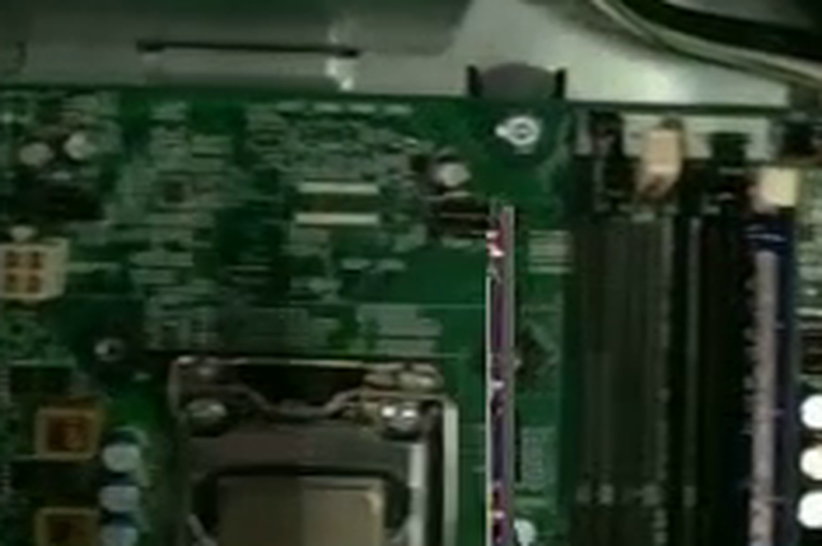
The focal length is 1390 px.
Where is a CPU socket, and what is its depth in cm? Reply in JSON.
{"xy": [316, 463], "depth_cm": 25.6}
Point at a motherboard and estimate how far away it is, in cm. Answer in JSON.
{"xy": [124, 407], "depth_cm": 26.1}
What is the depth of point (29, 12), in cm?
21.8
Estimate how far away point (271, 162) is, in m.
0.264
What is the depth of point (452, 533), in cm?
25.9
